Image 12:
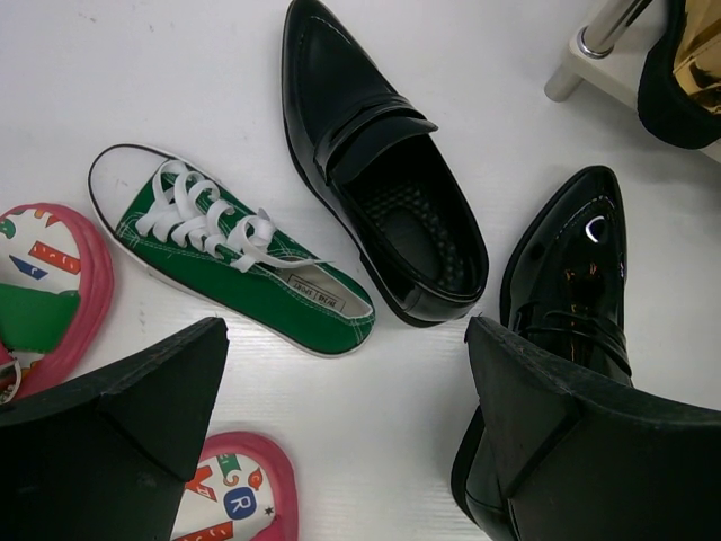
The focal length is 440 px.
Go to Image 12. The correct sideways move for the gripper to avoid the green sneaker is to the right.
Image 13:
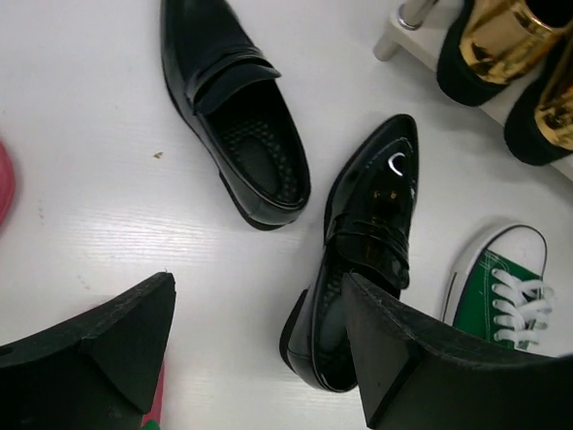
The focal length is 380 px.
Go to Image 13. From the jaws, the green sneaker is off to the right as seen in the photo.
